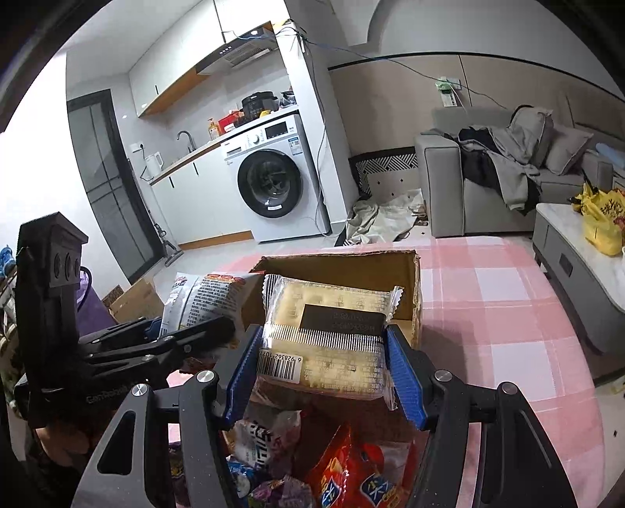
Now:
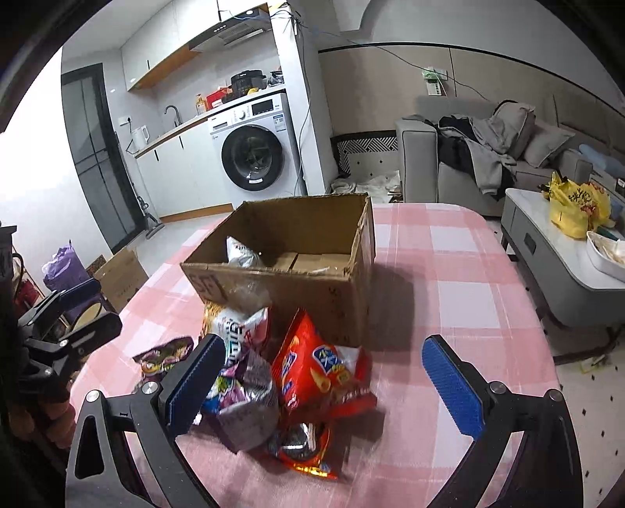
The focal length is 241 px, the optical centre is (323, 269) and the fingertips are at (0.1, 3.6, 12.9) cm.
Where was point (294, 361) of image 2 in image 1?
[338, 496]
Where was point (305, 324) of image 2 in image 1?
[348, 446]
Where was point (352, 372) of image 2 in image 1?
[401, 479]
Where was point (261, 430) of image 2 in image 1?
out of view
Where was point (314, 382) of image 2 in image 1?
out of view
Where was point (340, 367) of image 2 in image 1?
[391, 492]
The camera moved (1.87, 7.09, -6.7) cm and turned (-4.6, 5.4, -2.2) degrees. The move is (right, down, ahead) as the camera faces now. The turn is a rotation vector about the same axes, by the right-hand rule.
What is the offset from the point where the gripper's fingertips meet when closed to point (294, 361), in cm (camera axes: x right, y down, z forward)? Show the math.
Same point in image 1: (338, 496)
Lens distortion: too large to triangulate
Estimated depth ≈ 19.3 cm
Right of the camera ≈ -2.5 cm
Down from the camera ≈ 7.8 cm
Offset = (right, down, depth) - fingertips = (-2.5, 7.8, 19.3) - (0.1, 3.6, 12.9) = (-2.6, 4.2, 6.4) cm
Between the fingers? no
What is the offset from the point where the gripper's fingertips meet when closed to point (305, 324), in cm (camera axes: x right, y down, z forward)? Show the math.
Same point in image 1: (348, 446)
Lens distortion: too large to triangulate
Estimated depth ≈ 22.4 cm
Right of the camera = (x - centre x) · depth / focal length = (305 - 323) · 22.4 / 241 = -1.7 cm
Down from the camera = (y - centre y) · depth / focal length = (324 - 269) · 22.4 / 241 = 5.1 cm
Offset = (right, down, depth) - fingertips = (-1.7, 5.1, 22.4) - (0.1, 3.6, 12.9) = (-1.8, 1.5, 9.5) cm
Between the fingers? no
